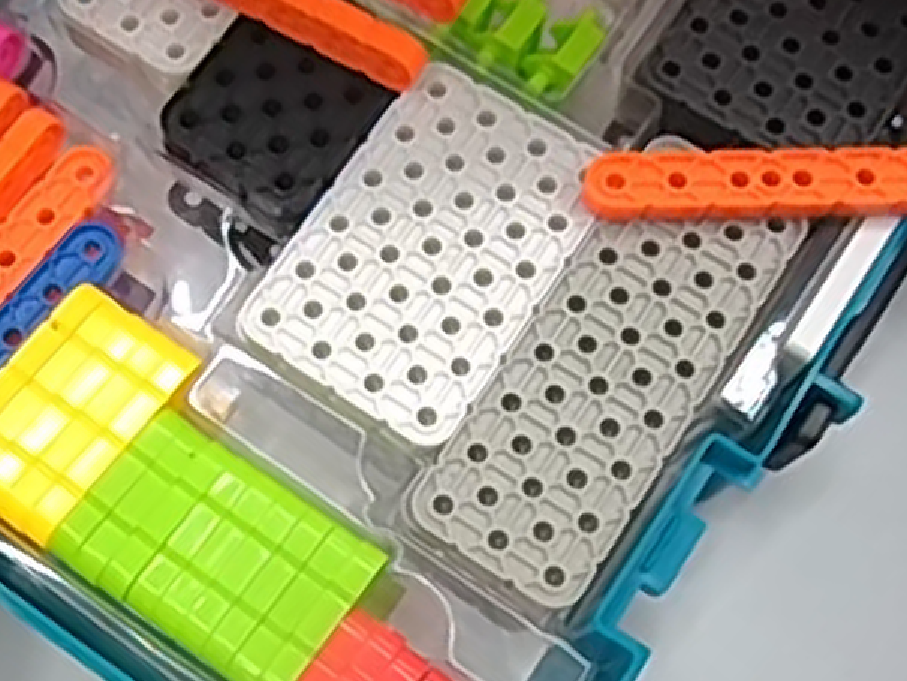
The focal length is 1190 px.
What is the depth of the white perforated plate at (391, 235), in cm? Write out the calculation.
Opposite edges: (524, 107), (330, 399)
Real size ≈ 7.3 cm
Apparent size = √((524 − 330)² + (399 − 107)²) = 351 px
Distance = focal length × real size ÷ apparent size = 1190 × 7.3 ÷ 351 = 24.7 cm
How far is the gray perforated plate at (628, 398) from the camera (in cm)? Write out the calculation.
Opposite edges: (789, 224), (526, 616)
Real size ≈ 9.5 cm
Apparent size = √((789 − 526)² + (616 − 224)²) = 472 px
Distance = focal length × real size ÷ apparent size = 1190 × 9.5 ÷ 472 = 24.0 cm
